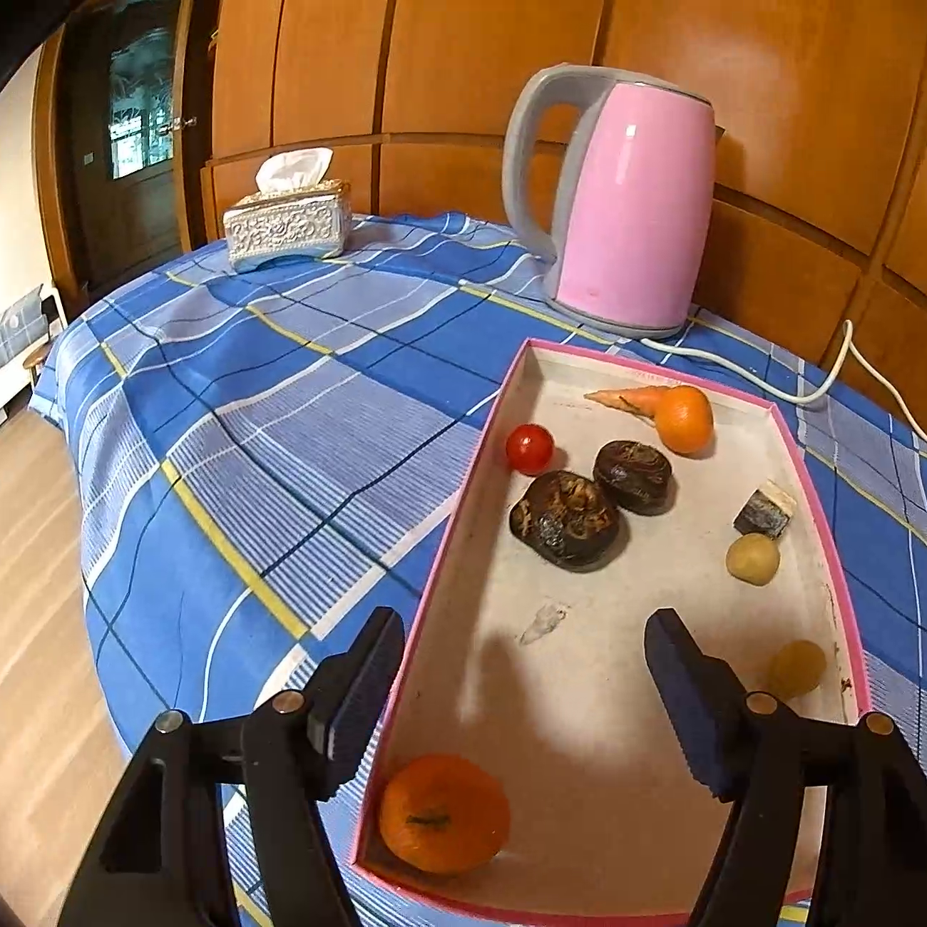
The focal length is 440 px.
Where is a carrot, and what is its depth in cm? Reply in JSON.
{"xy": [639, 400], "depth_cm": 27.7}
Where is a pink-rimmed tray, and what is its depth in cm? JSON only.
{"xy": [615, 835], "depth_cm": 11.8}
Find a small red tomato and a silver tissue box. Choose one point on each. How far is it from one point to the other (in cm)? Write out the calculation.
Small red tomato: at (528, 446), depth ≈ 22.1 cm
Silver tissue box: at (310, 220), depth ≈ 43.5 cm
Difference across the image ≈ 43.0 cm
Depth difference = 43.5 - 22.1 = 21.4 cm
Straight-line distance = √(difference across the image² + depth difference²) = √(43.0² + 21.4²) = 48.0 cm
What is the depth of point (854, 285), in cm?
35.7
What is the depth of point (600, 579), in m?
0.19
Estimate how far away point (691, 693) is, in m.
0.08
